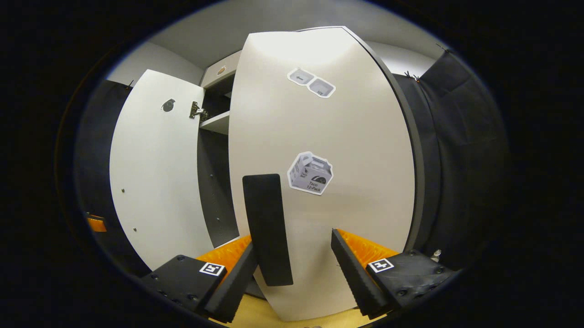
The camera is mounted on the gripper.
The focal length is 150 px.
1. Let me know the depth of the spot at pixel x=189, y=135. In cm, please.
approx. 32.7 cm
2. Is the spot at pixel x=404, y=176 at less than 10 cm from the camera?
no
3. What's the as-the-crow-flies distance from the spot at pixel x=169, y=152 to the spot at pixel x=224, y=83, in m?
approx. 0.306 m
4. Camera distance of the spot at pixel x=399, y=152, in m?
approx. 0.168 m
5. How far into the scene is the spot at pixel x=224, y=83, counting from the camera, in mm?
approx. 367 mm
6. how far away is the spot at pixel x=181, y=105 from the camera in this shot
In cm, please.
approx. 28.9 cm
